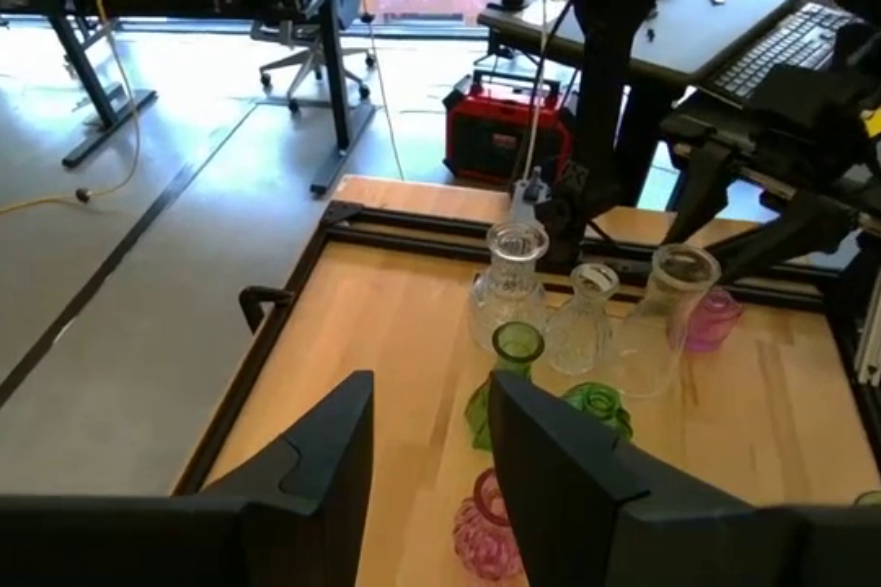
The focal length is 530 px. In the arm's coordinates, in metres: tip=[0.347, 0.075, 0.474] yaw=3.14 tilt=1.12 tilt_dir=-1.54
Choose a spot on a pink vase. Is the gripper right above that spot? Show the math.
Pink vase: at (485, 543)
Spot straight below the gripper: below the image
Offset right in the image ~ 0.044 m
Offset up in the image ~ 0.074 m
Image right, in the arm's axes = (cos(yaw), sin(yaw)) = (cos(3.14), sin(3.14)) = (-1.000, 0.002)
Image up, in the arm's axes = (-sin(yaw), cos(yaw)) = (-0.002, -1.000)
Move = offset right * image right + offset up * image up = 0.044 * (-1.000, 0.002) + 0.074 * (-0.002, -1.000) = (-0.044, -0.074) m
Goal = tip + move = (0.347, 0.075) + (-0.044, -0.074) = (0.303, 0.001) m
Distance to move = sqrt((-0.044)**2 + (-0.074)**2) = 0.086 m
Lined up (within 0.02 m)? 0.086 >= 0.02, so no
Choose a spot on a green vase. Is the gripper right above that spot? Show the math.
Green vase: at (517, 343)
Spot straight below the gripper: below the image
Offset right in the image ~ 0.074 m
Offset up in the image ~ 0.177 m
Image right, in the arm's axes = (cos(yaw), sin(yaw)) = (cos(3.14), sin(3.14)) = (-1.000, 0.002)
Image up, in the arm's axes = (-sin(yaw), cos(yaw)) = (-0.002, -1.000)
Move = offset right * image right + offset up * image up = 0.074 * (-1.000, 0.002) + 0.177 * (-0.002, -1.000) = (-0.074, -0.177) m
Goal = tip + move = (0.347, 0.075) + (-0.074, -0.177) = (0.273, -0.102) m
Distance to move = sqrt((-0.074)**2 + (-0.177)**2) = 0.192 m
Lined up (within 0.02 m)? 0.192 >= 0.02, so no
